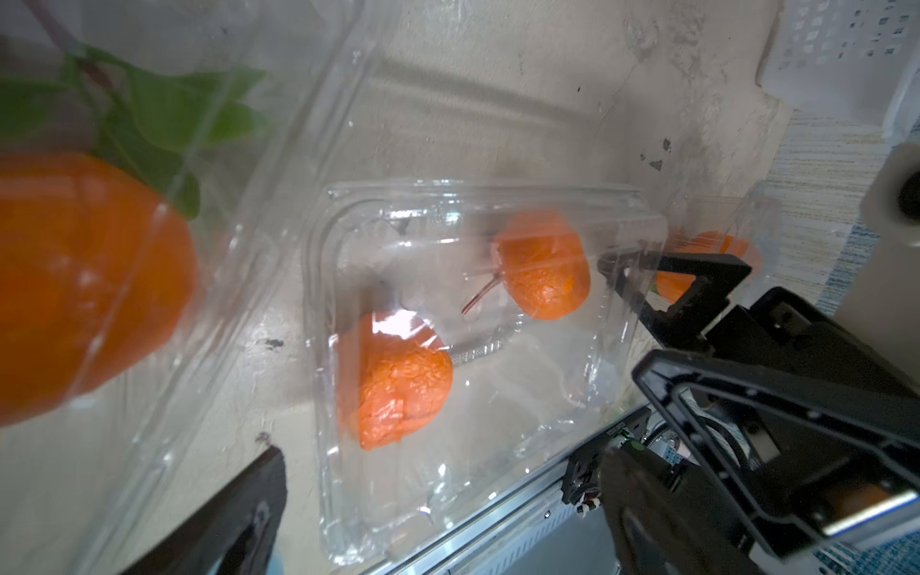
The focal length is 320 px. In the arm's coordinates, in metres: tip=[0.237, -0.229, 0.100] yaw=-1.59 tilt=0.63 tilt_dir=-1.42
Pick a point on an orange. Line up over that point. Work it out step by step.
Orange: at (400, 364)
Where the gripper would land: (378, 375)
Offset right in the picture ≈ 0.011 m
Offset up in the picture ≈ 0.000 m
Picture right, in the arm's axes = (cos(yaw), sin(yaw)) = (cos(-1.59), sin(-1.59)) = (-0.019, -1.000)
Picture up, in the arm's axes = (-sin(yaw), cos(yaw)) = (1.000, -0.019)
Move = offset right · picture right + offset up · picture up = 0.011 · (-0.019, -1.000) + 0.000 · (1.000, -0.019) = (0.000, -0.011) m
Target = tip + move = (0.237, -0.229) + (0.000, -0.011) = (0.237, -0.240) m
Length of the move = √(0.000² + (-0.011)²) = 0.011 m
Already lined up (within 0.02 m)? 0.011 < 0.02, so yes
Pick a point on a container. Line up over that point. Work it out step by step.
Container: at (407, 248)
Where the gripper would land: (378, 375)
Offset right in the picture ≈ 0.031 m
Offset up in the picture ≈ 0.039 m
Picture right, in the arm's axes = (cos(yaw), sin(yaw)) = (cos(-1.59), sin(-1.59)) = (-0.019, -1.000)
Picture up, in the arm's axes = (-sin(yaw), cos(yaw)) = (1.000, -0.019)
Move = offset right · picture right + offset up · picture up = 0.031 · (-0.019, -1.000) + 0.039 · (1.000, -0.019) = (0.038, -0.032) m
Target = tip + move = (0.237, -0.229) + (0.038, -0.032) = (0.275, -0.261) m
Length of the move = √(0.038² + (-0.032)²) = 0.050 m
Already lined up (within 0.02 m)? 0.050 ≥ 0.02, so no
